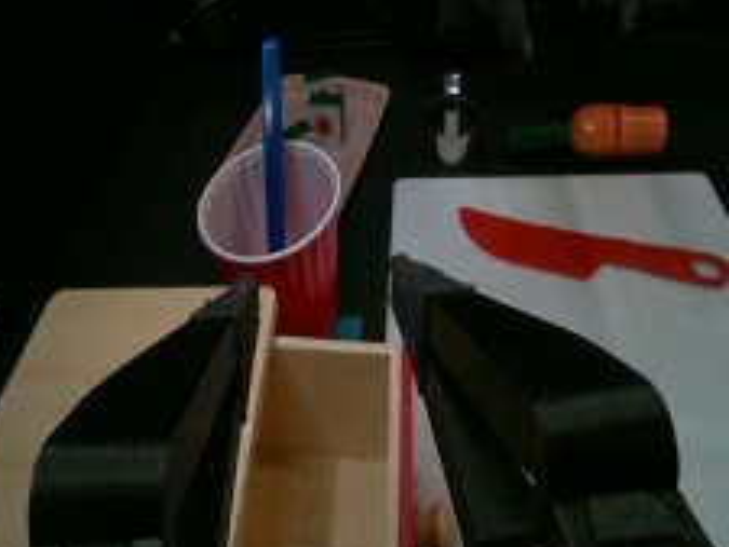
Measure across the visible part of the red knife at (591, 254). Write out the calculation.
Actual size ≈ 2.7 cm
Opposite edges: (588, 276), (595, 238)
Size in the image = √((595 − 588)² + (276 − 238)²) = 39 px
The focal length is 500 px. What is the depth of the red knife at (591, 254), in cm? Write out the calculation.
Depth = focal length × actual size / size in the image = 500 × 2.7 / 39 = 34.6 cm
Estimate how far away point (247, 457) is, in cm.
21.8
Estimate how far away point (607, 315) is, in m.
0.34
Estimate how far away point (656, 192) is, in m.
0.40
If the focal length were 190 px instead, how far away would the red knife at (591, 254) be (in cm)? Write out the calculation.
Depth = focal length × actual size / size in the image = 190 × 2.7 / 39 = 13.2 cm
